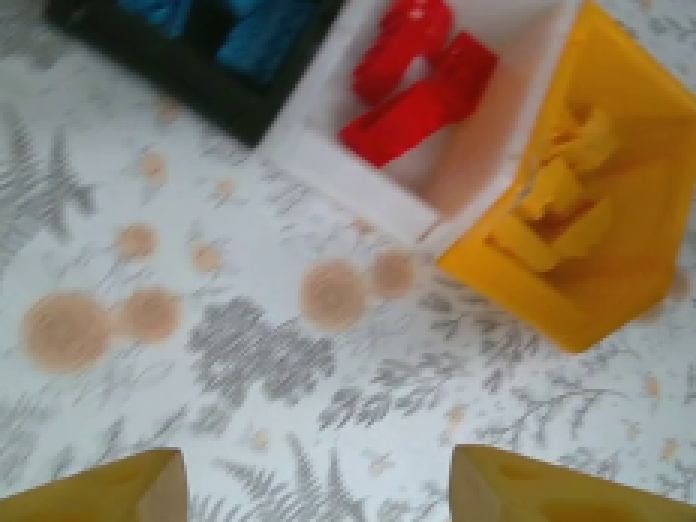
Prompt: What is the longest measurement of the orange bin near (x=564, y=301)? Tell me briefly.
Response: The physical length of the orange bin near (x=564, y=301) comes to roughly 183 mm.

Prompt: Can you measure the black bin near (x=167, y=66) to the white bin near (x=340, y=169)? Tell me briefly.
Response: distance from the black bin near (x=167, y=66) to the white bin near (x=340, y=169) is roughly 102 mm

